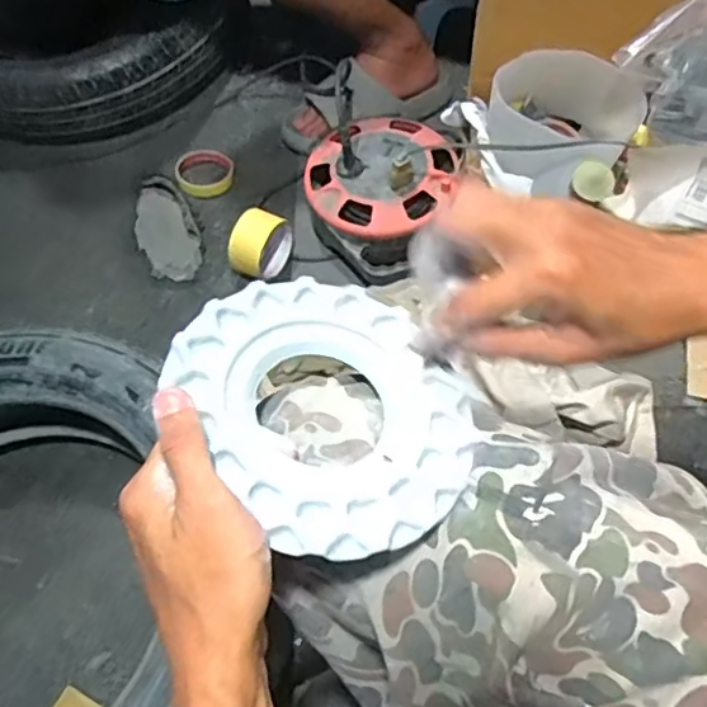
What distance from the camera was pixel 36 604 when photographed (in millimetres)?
767

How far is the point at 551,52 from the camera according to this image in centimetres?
84.9

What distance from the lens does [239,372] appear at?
1.238 ft

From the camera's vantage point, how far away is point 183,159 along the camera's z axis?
1058mm

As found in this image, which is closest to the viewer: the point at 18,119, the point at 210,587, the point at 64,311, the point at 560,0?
the point at 210,587

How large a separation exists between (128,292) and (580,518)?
739mm

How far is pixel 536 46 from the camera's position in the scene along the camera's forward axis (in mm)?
868

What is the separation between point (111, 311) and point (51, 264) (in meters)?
0.15

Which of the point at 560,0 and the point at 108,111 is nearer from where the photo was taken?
the point at 560,0

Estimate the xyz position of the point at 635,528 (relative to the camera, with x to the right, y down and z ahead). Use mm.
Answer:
(151, 94, 382)

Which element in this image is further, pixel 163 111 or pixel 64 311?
pixel 163 111

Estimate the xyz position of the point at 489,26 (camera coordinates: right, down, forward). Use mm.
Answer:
(165, -399, 860)

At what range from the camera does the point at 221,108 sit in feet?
3.80

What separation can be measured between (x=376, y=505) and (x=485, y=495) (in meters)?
0.07

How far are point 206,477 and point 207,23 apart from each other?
0.98 meters

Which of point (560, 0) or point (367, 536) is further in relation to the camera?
point (560, 0)

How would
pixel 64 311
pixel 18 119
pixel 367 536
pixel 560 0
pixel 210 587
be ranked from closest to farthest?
pixel 210 587 → pixel 367 536 → pixel 560 0 → pixel 64 311 → pixel 18 119

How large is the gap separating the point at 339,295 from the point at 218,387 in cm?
9.9

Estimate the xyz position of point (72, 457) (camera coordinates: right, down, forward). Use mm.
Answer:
(-331, 123, 832)

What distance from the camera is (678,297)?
35.0 cm

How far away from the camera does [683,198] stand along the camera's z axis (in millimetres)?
803

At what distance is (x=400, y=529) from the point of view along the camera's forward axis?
0.34 meters

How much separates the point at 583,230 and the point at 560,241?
0.02 meters
